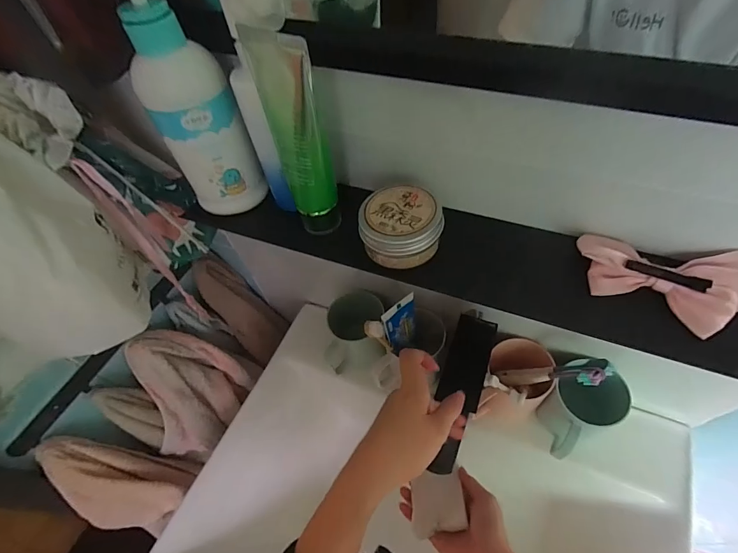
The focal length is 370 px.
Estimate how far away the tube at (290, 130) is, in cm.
29.2
